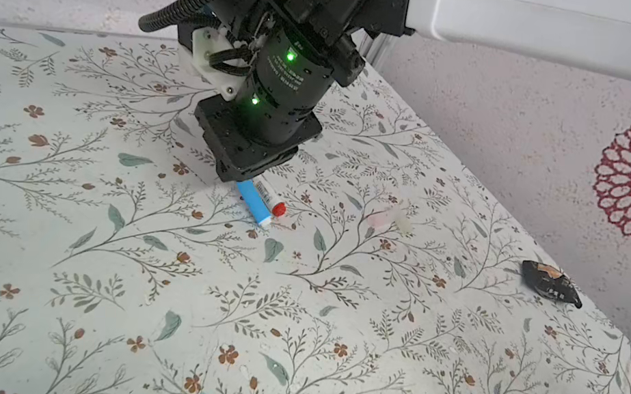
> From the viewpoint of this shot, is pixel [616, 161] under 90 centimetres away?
yes
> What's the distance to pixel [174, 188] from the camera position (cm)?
46.1 centimetres
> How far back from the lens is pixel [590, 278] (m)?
0.695 metres
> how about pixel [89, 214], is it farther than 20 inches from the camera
no
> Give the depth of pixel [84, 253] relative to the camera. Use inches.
14.6 inches
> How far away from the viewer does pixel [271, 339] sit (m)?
0.386 metres
